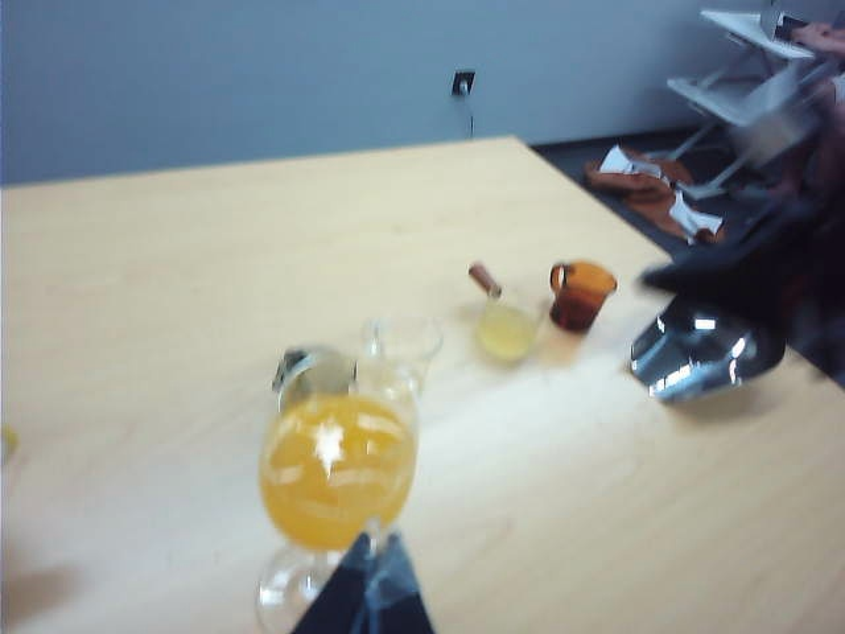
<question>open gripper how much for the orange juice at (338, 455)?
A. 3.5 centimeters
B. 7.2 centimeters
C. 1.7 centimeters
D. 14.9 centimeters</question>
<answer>B</answer>
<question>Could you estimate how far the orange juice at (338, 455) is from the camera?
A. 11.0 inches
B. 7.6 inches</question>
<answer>A</answer>
